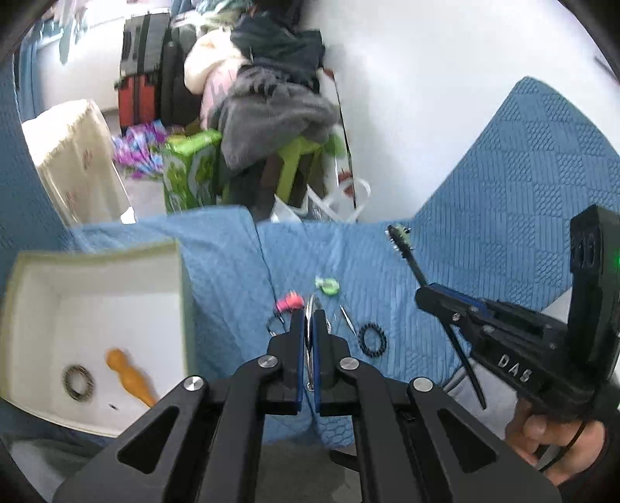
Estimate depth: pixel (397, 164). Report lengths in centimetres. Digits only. 62.6
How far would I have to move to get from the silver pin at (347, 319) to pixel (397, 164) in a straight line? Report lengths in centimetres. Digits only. 51.1
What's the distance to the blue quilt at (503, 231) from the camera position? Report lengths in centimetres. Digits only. 32.9
